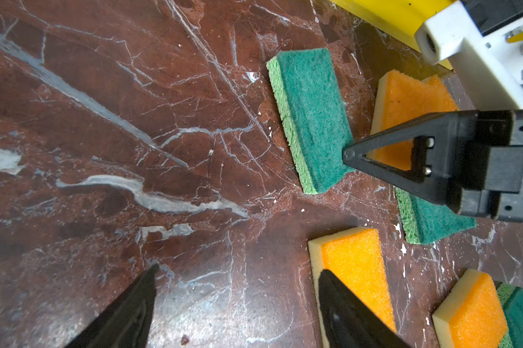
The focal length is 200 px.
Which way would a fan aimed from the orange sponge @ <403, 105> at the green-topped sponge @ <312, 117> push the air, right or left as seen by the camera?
left
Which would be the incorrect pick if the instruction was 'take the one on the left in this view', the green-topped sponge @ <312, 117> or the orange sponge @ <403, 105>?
the orange sponge
